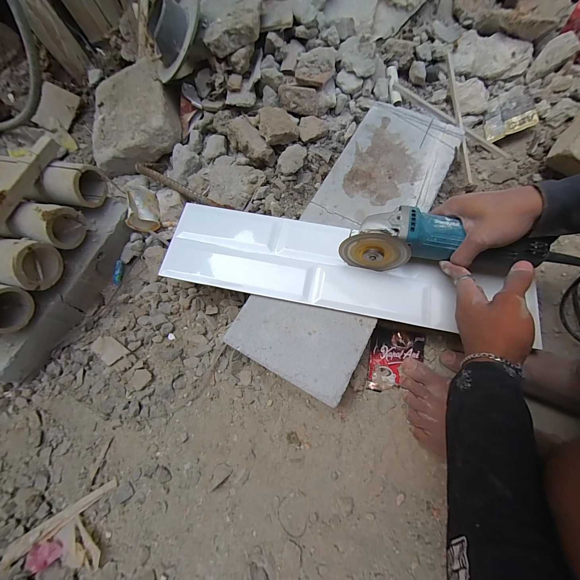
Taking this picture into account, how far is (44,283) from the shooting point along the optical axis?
0.438 metres

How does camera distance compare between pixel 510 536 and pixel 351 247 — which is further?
pixel 351 247

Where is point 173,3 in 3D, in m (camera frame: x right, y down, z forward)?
(-0.221, -0.542, 0.493)

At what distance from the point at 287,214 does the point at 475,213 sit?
32.5 centimetres

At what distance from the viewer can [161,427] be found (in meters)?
0.429

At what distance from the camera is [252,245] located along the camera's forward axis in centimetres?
44.7

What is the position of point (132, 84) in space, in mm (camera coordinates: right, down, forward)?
(-362, -473, 600)

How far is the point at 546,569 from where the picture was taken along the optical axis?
155 mm

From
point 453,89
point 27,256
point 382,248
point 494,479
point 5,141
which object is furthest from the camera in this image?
point 5,141

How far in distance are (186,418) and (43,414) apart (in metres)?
0.250

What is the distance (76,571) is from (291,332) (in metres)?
0.456

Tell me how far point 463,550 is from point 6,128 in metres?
1.085

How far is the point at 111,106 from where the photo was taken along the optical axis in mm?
604

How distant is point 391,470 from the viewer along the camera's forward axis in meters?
0.389

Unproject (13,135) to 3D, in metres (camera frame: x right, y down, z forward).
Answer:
(-0.706, -0.395, 0.666)

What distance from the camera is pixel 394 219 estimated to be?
373 mm

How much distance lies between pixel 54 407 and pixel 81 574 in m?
0.244

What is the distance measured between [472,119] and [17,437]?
1094 mm

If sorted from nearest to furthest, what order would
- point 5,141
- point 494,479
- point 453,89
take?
1. point 494,479
2. point 453,89
3. point 5,141

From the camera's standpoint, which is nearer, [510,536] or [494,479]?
[510,536]

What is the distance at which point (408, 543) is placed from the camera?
1.152 ft

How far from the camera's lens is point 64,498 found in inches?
16.22
